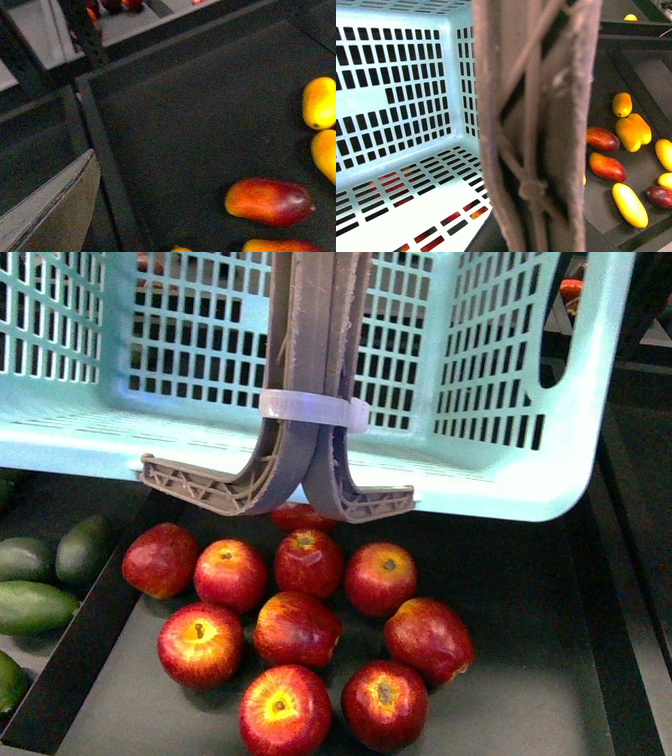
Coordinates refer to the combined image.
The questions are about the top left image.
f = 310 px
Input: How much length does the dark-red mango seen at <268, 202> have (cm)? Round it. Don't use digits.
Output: Twelve centimetres
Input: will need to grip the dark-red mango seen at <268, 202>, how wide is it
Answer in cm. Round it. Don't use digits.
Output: Six centimetres
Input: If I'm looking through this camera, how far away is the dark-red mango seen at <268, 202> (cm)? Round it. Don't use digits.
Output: Forty-two centimetres
